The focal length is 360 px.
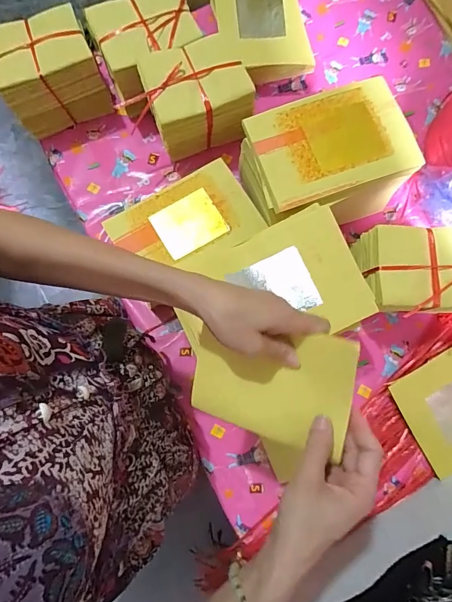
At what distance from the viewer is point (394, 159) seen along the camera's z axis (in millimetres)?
528

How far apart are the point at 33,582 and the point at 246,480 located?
1.492ft

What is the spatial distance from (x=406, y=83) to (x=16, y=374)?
0.852 m

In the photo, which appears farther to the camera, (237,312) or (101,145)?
(101,145)

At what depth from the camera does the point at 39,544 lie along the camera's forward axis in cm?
18.5

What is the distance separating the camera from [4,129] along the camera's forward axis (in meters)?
1.508

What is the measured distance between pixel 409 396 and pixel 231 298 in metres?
0.428

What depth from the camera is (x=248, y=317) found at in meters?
0.302

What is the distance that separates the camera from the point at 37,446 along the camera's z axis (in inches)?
8.78

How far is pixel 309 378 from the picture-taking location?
343mm

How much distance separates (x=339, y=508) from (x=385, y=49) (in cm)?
85.3

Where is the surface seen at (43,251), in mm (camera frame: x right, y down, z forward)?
(-161, -44, 318)

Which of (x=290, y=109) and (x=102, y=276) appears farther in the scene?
(x=290, y=109)

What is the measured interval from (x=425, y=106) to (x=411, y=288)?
440mm

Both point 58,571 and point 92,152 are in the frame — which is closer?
point 58,571

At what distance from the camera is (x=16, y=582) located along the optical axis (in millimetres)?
170

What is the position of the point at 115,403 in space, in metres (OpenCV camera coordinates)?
(-0.099, 0.091, 0.321)

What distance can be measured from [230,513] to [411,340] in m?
0.425

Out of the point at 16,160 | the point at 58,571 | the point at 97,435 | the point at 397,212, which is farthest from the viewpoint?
the point at 16,160

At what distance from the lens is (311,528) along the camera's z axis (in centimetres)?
28.7

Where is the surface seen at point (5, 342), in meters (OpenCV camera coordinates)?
(-0.141, 0.026, 0.231)

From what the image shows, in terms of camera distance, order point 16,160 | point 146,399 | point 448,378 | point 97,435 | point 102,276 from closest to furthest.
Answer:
1. point 97,435
2. point 102,276
3. point 146,399
4. point 448,378
5. point 16,160

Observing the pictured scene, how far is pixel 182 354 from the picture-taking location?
24.46 inches
